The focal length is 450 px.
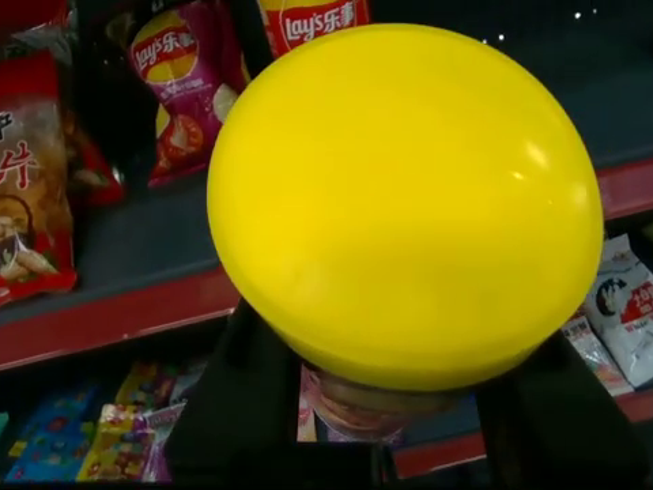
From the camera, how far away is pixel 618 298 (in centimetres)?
63.9

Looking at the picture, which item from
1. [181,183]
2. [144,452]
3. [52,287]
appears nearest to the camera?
[52,287]

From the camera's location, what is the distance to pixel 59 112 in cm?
47.8

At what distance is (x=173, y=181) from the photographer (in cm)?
50.4

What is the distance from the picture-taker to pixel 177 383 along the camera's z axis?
758 millimetres

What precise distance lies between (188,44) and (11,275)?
0.903 feet

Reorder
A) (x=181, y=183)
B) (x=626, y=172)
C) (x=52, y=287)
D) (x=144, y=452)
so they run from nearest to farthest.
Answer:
(x=626, y=172) < (x=52, y=287) < (x=181, y=183) < (x=144, y=452)

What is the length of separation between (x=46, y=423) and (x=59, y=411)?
2.5 cm

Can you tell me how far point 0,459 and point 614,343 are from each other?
1.009m

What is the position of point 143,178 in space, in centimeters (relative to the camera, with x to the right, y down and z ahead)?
(-21.1, -7.7, 52.3)

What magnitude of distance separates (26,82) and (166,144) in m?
0.151

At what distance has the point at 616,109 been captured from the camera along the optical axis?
37.5cm

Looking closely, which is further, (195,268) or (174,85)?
(174,85)

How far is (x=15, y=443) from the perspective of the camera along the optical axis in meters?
0.772

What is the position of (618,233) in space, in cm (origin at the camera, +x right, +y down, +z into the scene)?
(52.3, -2.1, 75.6)

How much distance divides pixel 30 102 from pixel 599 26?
64.6 cm

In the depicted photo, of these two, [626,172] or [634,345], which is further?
[634,345]

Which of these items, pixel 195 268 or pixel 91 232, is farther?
pixel 91 232

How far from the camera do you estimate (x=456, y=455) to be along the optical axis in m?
0.604

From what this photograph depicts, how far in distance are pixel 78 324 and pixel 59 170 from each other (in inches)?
6.86

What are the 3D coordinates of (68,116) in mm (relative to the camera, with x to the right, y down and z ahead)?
(-287, -144, 505)

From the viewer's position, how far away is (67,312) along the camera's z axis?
0.373 m

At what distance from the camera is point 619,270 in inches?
26.26
